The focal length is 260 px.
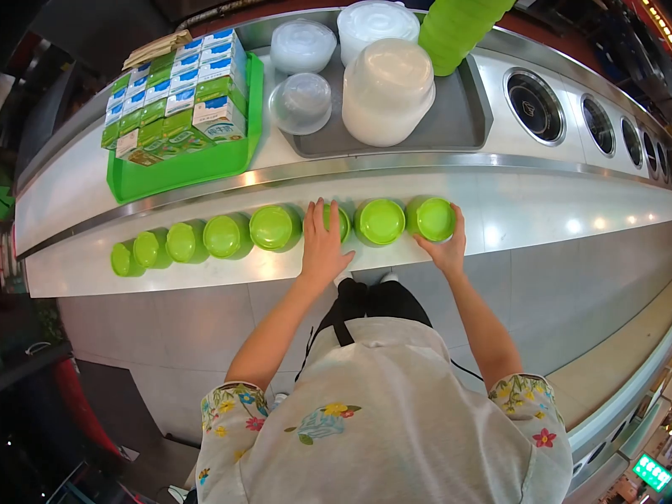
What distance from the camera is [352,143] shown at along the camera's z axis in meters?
0.435

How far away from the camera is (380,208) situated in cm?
51.1

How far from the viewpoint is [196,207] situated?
1.833 ft

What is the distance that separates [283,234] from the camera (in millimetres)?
512

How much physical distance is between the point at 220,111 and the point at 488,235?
632 mm

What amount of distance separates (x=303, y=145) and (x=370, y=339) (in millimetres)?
367

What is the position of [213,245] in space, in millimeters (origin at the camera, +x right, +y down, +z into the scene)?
(-270, -14, 523)

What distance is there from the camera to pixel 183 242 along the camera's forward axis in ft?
1.693

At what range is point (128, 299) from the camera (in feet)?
4.325

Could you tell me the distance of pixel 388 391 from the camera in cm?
29.2

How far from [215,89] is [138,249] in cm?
43.9

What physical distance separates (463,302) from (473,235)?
7.77 inches

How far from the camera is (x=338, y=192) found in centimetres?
56.8

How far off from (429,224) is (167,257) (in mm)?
598

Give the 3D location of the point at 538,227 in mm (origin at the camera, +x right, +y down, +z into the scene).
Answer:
(562, -68, 555)

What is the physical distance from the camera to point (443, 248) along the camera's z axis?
0.488 metres

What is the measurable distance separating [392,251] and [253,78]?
48.2 cm

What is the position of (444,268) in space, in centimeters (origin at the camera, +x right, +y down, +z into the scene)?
(21.9, 3.3, 49.1)

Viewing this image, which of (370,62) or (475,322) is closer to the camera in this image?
(370,62)
